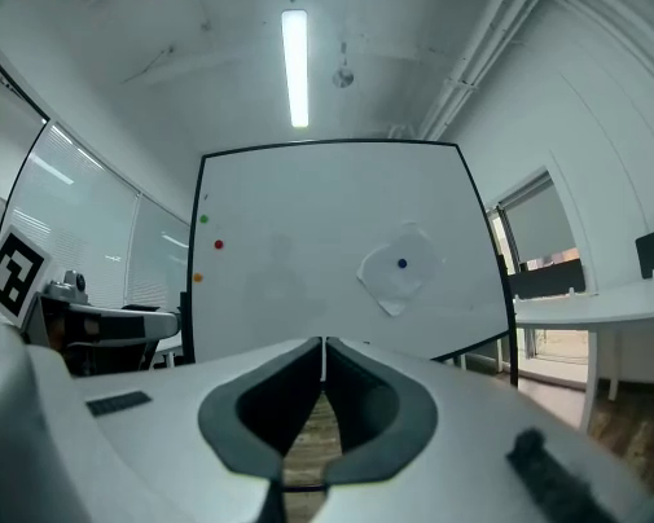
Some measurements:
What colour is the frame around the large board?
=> Black
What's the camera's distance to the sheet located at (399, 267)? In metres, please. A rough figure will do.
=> ~0.6 metres
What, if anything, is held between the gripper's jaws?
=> The gripper isn't holding anything.
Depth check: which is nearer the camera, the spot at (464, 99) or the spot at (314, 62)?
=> The spot at (464, 99)
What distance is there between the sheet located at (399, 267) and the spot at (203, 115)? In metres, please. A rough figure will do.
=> ~3.2 metres
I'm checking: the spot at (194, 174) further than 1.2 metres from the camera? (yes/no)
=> Yes
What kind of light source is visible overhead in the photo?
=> A long, bright strip light is lit on the ceiling.
